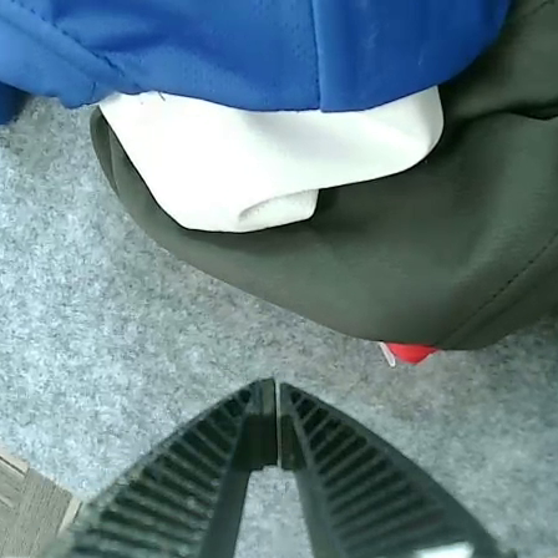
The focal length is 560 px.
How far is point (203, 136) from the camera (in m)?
0.150
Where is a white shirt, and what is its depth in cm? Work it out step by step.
Location: (260, 163)
Edge pixels: (133, 163), (423, 157)
Apparent size = sqrt((423 - 133)**2 + (163 - 157)**2) = 290 px
Physical size ~ 8.4 cm
Distance from the camera = focal length * physical size / apparent size = 560 * 8.4 / 290 = 16.2 cm
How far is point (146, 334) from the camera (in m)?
0.234
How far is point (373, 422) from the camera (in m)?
0.205
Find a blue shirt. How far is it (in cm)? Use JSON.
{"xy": [223, 44], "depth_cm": 12.3}
